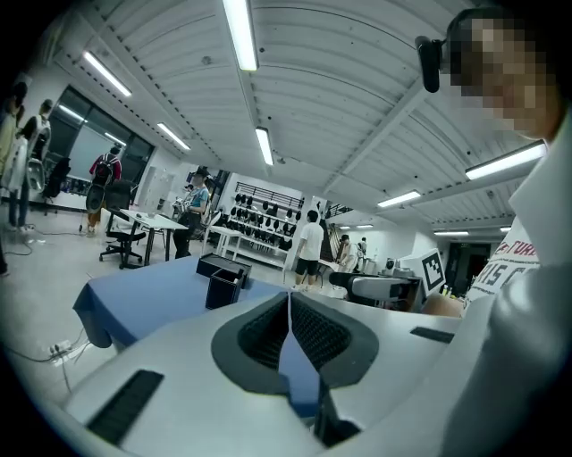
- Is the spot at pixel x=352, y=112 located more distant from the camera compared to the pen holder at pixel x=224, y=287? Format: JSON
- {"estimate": true}
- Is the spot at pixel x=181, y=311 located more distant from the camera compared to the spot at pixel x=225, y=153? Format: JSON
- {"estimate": false}
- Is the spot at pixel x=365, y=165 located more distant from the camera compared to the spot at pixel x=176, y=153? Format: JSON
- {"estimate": false}
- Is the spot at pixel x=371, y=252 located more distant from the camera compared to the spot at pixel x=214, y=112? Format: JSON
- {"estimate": true}
